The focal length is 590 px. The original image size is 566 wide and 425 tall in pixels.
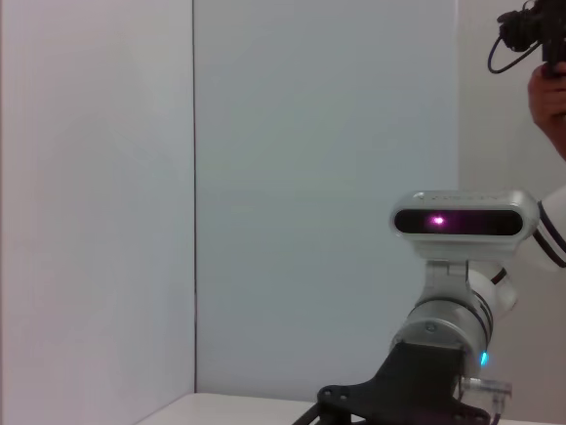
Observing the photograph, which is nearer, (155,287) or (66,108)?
(66,108)

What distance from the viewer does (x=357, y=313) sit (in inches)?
33.93

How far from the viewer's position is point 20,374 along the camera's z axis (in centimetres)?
56.7

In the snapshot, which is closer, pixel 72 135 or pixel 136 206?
pixel 72 135

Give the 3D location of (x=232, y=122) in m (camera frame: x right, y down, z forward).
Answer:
(-0.078, -0.140, 0.926)

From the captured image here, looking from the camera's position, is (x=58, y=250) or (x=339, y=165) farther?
(x=339, y=165)

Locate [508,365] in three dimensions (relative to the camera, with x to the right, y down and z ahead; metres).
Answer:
(0.603, 0.410, 1.591)

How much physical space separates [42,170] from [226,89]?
393 millimetres

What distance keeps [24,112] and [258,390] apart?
521 mm

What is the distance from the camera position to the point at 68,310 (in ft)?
2.09

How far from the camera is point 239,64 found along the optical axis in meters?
0.93

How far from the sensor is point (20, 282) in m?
0.57

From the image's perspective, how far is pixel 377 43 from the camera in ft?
2.89

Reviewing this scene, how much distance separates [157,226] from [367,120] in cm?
33.9

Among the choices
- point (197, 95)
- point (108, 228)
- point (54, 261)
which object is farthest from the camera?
point (197, 95)

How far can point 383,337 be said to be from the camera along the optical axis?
851 mm

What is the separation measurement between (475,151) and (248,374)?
1.11 meters

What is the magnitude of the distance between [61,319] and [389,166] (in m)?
0.49

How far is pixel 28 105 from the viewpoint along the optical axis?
1.931 ft

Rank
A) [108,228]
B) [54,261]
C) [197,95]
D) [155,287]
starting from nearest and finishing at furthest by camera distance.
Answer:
[54,261], [108,228], [155,287], [197,95]

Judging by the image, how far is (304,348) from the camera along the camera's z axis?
0.88 m

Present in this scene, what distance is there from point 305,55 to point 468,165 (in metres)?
0.96

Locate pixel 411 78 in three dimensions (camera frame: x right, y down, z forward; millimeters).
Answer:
(186, -194, 868)
